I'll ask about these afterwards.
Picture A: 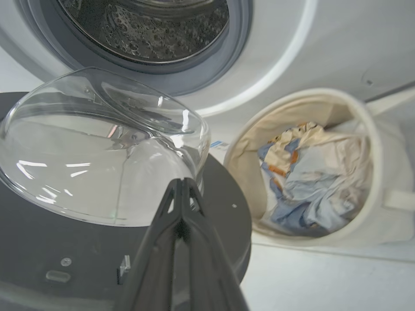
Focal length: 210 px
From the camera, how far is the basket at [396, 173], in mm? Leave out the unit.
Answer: 305
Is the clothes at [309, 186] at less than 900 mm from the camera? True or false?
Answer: true
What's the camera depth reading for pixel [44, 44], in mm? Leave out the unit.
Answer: 322
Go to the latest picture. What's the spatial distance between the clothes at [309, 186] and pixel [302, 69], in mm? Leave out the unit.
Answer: 199
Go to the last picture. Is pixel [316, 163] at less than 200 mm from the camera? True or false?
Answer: false
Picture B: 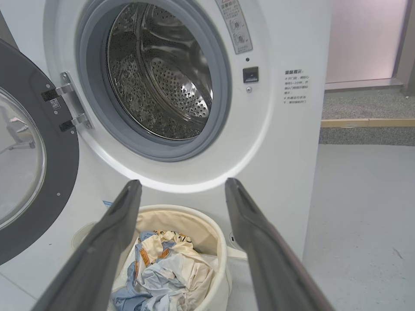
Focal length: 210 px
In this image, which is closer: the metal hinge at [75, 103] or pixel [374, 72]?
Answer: metal hinge at [75, 103]
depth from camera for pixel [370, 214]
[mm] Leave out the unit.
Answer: 676
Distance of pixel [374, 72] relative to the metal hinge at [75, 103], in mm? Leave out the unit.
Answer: 1338
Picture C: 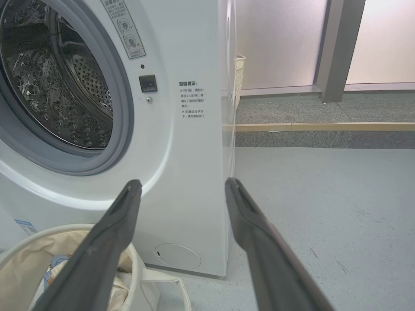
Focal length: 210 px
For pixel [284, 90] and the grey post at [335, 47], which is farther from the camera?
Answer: pixel [284, 90]
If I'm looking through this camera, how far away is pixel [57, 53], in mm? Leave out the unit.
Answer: 617
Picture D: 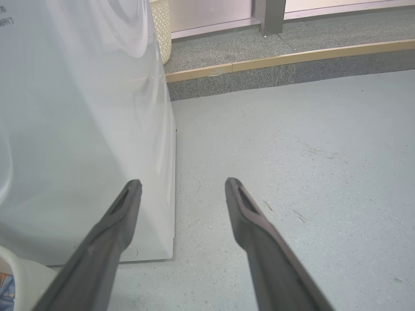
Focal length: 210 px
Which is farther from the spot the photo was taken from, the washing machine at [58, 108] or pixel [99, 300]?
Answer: washing machine at [58, 108]
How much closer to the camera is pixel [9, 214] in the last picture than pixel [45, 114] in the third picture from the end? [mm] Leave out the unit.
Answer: 159
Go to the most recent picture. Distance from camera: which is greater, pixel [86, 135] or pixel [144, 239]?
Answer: pixel [144, 239]
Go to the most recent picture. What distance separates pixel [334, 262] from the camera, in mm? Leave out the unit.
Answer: 432
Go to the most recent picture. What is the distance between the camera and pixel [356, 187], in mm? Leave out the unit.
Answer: 549
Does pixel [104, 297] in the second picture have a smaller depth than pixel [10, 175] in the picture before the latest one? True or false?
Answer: true
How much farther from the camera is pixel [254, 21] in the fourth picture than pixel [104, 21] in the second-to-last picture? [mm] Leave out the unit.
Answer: 757
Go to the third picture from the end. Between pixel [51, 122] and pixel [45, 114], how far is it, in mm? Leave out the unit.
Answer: 19
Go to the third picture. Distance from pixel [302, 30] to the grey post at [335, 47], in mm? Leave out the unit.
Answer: 194
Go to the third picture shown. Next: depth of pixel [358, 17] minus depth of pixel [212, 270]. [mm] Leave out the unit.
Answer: 416
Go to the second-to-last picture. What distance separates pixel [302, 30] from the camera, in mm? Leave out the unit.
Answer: 1075
